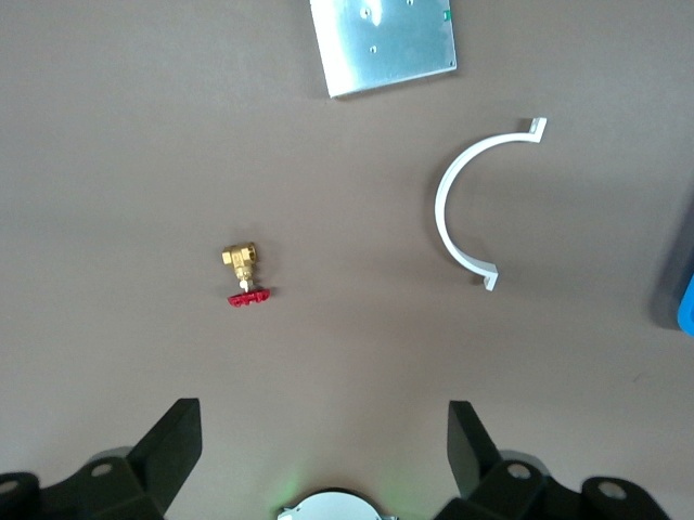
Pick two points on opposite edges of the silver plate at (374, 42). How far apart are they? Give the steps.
True size ≈ 12.9 cm
Opposite edges: (320, 49), (451, 23)
Size in the image = √((451 − 320)² + (49 − 23)²) = 134 px
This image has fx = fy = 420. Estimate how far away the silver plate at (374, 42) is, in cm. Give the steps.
Distance = focal length × true size / size in the image = 420 × 12.9 / 134 = 40.4 cm
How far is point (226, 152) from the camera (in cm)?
49.0
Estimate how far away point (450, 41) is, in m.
0.407
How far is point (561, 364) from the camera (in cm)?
56.1
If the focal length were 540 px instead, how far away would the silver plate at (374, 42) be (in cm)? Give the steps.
Distance = focal length × true size / size in the image = 540 × 12.9 / 134 = 52.0 cm
